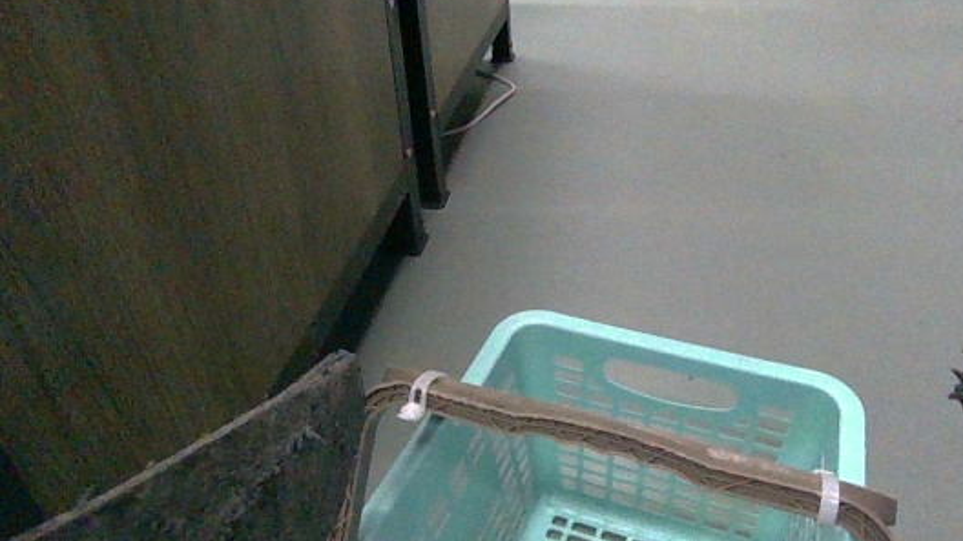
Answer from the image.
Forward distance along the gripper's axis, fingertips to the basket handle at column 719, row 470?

147 mm

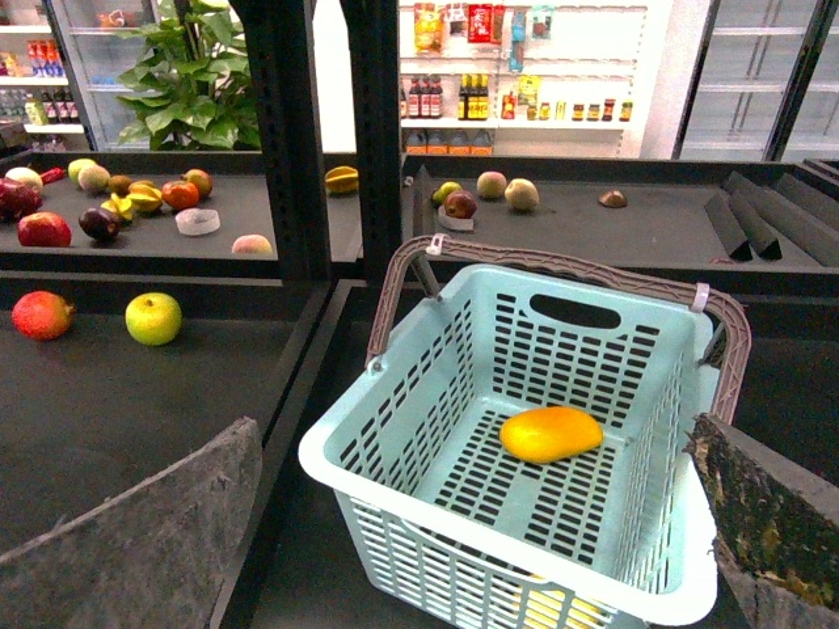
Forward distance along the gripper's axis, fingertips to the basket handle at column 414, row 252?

348 mm

